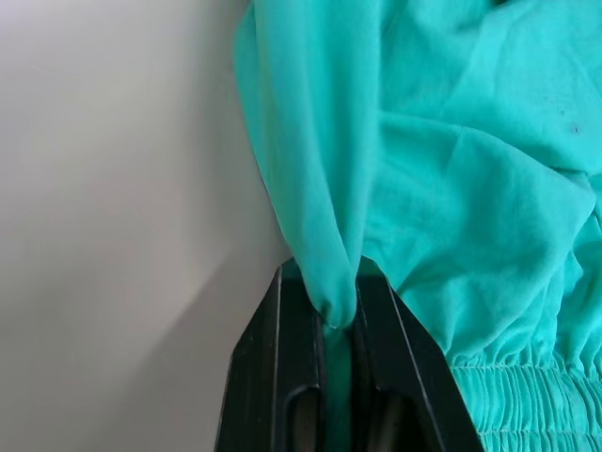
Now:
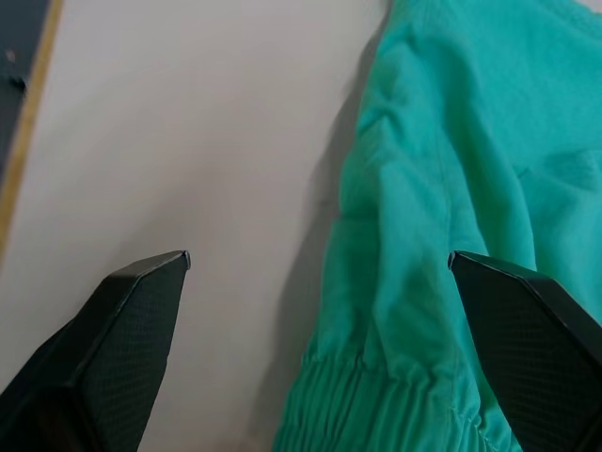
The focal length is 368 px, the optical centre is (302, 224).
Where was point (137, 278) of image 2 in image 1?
on the gripper
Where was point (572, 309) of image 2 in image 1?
on the gripper
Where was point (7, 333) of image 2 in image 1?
out of view
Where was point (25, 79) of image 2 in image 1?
out of view
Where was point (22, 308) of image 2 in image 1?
out of view
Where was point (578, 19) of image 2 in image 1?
out of view
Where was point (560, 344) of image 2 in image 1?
on the gripper
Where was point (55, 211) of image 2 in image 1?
out of view
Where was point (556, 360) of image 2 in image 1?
on the gripper
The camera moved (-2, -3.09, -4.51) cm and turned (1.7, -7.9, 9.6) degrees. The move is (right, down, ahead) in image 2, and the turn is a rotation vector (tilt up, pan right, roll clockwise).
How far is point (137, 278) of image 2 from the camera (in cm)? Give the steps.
Same point in image 1: it moves with the camera, so can't triangulate
Depth by eye: about 7.3 cm
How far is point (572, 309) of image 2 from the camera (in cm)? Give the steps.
Same point in image 1: it moves with the camera, so can't triangulate
Depth by eye: about 6.6 cm
